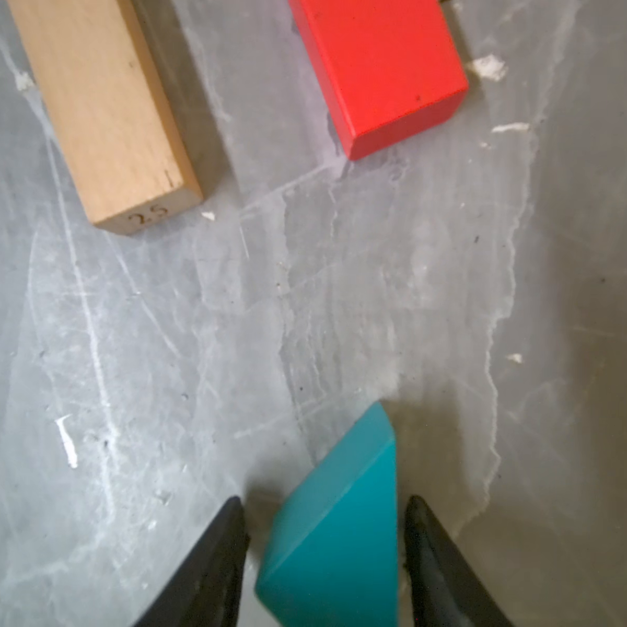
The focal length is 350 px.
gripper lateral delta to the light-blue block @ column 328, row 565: Right by 0.004 meters.
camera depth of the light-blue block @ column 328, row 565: 0.078 meters.
